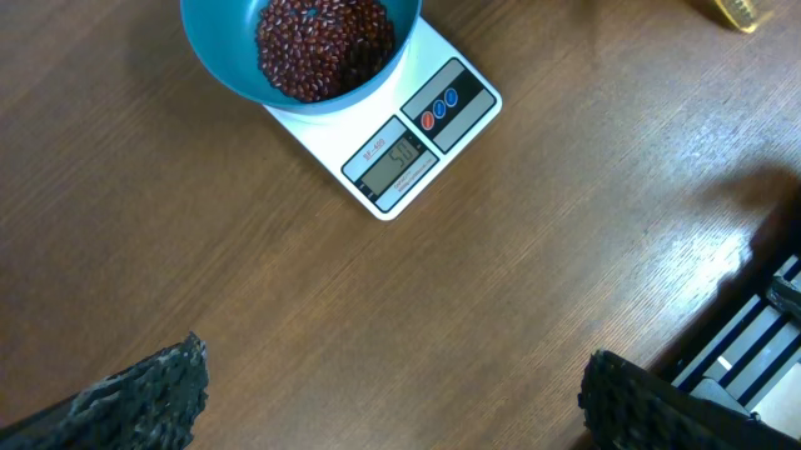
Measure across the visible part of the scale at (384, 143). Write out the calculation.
True size ≈ 15.3 cm
Edges: (325, 167), (449, 43)
Apparent size = √((449 − 325)² + (167 − 43)²) = 175 px
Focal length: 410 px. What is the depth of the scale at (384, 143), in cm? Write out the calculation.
Distance from the camera = focal length × true size / apparent size = 410 × 15.3 / 175 = 35.8 cm
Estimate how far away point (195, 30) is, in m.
0.280
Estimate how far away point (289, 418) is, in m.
0.353
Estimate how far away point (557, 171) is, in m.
0.366
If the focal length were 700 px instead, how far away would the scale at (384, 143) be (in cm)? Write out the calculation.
Distance from the camera = focal length × true size / apparent size = 700 × 15.3 / 175 = 61.2 cm
